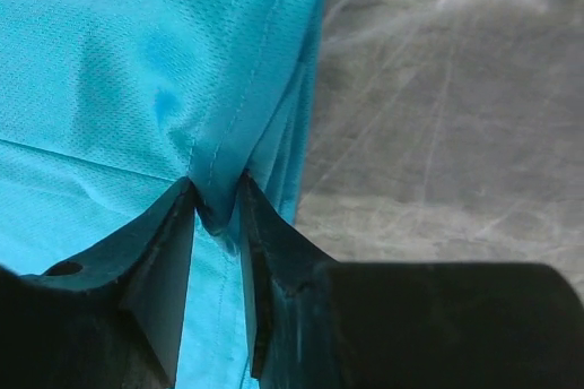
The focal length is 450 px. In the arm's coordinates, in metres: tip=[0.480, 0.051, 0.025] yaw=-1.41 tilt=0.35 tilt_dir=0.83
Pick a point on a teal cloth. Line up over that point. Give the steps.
Teal cloth: pixel (60, 66)
Spot straight below the gripper: (217, 182)
Offset right in the image ≈ -0.054 m
Offset up in the image ≈ 0.034 m
Image right, in the arm's axes = (cos(yaw), sin(yaw)) = (cos(-1.41), sin(-1.41)) = (0.160, -0.987)
Image up, in the arm's axes = (-sin(yaw), cos(yaw)) = (0.987, 0.160)
Move = offset right × image right + offset up × image up = -0.054 × (0.160, -0.987) + 0.034 × (0.987, 0.160) = (0.025, 0.059) m
Goal = tip + move = (0.480, 0.051) + (0.025, 0.059) = (0.505, 0.110) m
Distance to move = √(0.025² + 0.059²) = 0.064 m
Lined up before the move (within 0.02 m)? 0.064 ≥ 0.02, so no
